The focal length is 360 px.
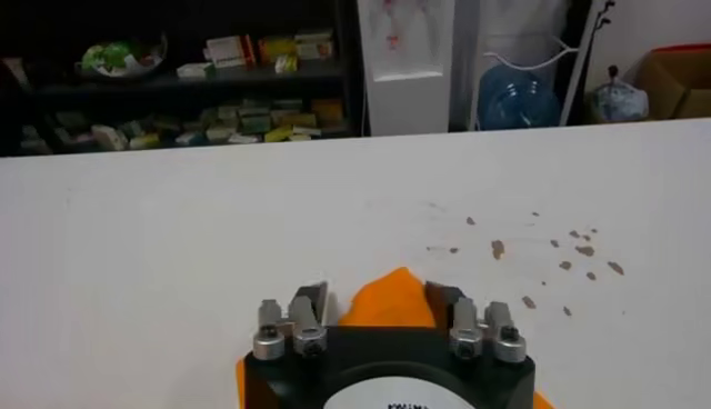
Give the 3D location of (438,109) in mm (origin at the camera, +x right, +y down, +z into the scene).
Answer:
(291, -357, 1344)

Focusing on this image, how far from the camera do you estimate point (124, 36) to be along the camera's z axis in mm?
1612

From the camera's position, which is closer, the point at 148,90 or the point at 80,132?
the point at 148,90

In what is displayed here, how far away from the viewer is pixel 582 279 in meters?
0.22

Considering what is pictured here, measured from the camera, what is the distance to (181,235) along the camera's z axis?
11.40 inches

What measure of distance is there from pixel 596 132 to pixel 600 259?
0.15m

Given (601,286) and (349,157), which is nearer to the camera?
(601,286)

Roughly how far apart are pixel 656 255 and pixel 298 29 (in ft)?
5.16

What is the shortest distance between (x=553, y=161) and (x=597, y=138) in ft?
0.18

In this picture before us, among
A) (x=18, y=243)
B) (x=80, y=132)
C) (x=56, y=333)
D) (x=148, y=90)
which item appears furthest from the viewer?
(x=80, y=132)

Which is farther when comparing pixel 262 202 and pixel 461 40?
pixel 461 40

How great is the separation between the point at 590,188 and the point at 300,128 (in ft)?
4.95

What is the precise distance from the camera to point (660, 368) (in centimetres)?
17.9

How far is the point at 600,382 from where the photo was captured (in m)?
0.18

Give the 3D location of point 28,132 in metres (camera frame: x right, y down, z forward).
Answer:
(-1.750, -0.387, 1.907)

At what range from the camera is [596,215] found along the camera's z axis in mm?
257

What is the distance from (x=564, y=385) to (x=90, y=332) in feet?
0.92

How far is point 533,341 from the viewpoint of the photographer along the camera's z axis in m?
0.20

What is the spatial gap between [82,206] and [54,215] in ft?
0.08

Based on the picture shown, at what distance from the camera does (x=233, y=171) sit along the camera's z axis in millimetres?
347

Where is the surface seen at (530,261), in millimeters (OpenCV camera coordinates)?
(110, 36, 234)

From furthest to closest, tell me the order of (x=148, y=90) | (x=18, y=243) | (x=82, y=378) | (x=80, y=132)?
(x=80, y=132) → (x=148, y=90) → (x=18, y=243) → (x=82, y=378)

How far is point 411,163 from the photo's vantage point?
0.33m
